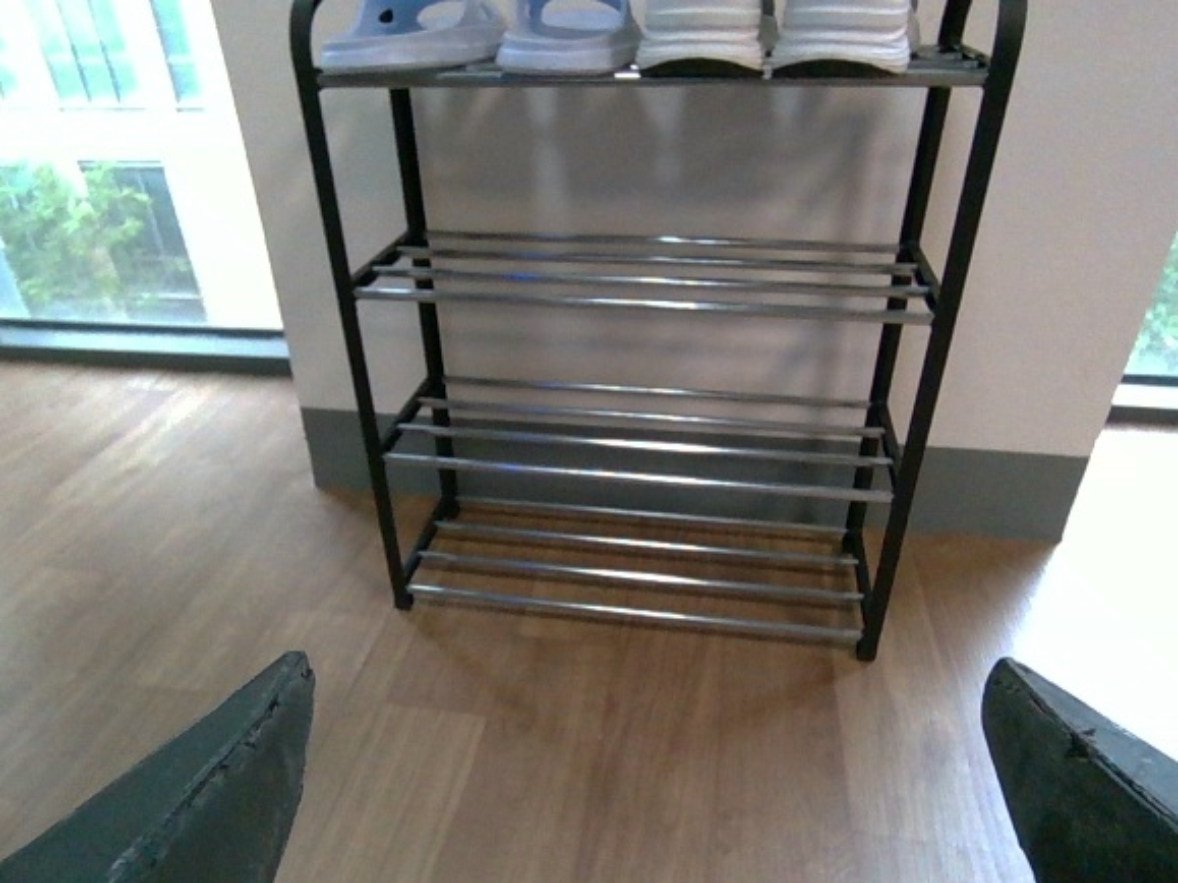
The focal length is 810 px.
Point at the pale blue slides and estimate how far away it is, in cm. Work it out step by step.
Position in the image: (481, 35)
Edge pixels: (340, 35), (501, 35)
Apparent size = 501 - 340 = 161 px
True size ≈ 12.5 cm
Depth = focal length · true size / apparent size = 810 · 12.5 / 161 = 62.9 cm
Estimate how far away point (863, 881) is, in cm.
65.4
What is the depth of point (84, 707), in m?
0.838
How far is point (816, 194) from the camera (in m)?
0.815
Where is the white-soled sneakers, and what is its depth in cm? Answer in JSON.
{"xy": [827, 37], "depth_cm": 53.3}
